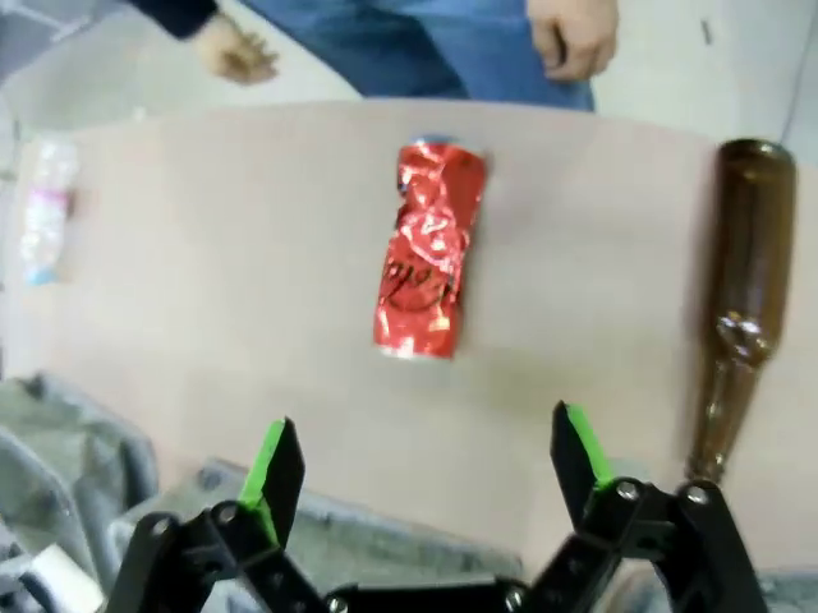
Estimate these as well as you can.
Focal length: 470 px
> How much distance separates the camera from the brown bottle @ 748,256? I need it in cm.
Around 17.4 centimetres.
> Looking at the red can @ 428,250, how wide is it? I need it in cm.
I'd say 3.7 centimetres.
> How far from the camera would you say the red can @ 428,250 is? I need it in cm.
About 22.1 centimetres.
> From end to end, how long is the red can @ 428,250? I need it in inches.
I make the red can @ 428,250 about 4.1 inches.
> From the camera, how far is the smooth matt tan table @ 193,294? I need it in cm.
Approximately 33.1 centimetres.
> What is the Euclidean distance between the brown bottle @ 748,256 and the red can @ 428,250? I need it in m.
Roughly 0.157 metres.
